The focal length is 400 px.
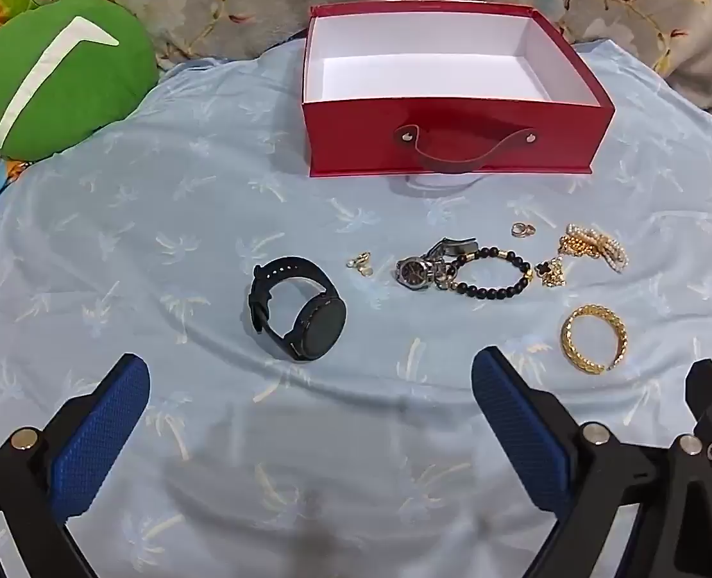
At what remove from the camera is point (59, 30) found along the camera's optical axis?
400 millimetres

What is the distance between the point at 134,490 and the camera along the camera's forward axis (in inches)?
8.19

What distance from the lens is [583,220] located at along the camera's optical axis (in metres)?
0.345

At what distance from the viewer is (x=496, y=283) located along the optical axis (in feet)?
1.005

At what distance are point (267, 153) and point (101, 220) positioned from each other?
0.679 feet

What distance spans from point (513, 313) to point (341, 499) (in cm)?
18.1

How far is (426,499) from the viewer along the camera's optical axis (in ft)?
0.694

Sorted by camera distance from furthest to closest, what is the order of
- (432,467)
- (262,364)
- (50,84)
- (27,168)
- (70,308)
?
(27,168), (50,84), (70,308), (262,364), (432,467)

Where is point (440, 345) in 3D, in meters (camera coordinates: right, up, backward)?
(0.060, -0.041, -0.276)

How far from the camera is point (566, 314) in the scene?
0.284 meters

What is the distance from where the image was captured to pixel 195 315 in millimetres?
293

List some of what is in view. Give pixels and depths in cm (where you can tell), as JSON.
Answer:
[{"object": "open red box", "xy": [449, 136], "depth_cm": 35.2}, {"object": "black smartwatch", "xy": [301, 309]}, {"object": "silver wristwatch", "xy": [415, 270], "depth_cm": 30.6}, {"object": "pale blue sheet", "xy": [51, 219], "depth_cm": 37.1}, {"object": "black bead bracelet", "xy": [494, 273]}]

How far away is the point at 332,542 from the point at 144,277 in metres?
0.266

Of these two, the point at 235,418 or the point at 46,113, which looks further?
the point at 46,113

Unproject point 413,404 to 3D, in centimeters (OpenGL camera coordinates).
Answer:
(3.8, -7.6, -24.9)

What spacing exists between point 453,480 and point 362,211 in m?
0.244

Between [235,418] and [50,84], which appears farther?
[50,84]

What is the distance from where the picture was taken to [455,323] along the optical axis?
286 mm
